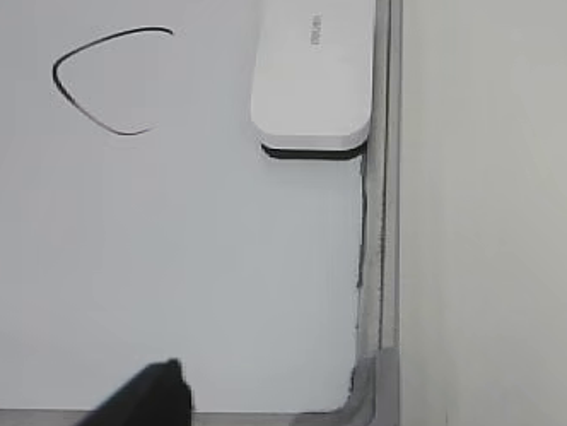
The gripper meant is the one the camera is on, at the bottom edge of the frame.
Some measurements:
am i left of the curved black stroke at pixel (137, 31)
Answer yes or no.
No.
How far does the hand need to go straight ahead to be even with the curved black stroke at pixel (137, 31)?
~39.6 cm.
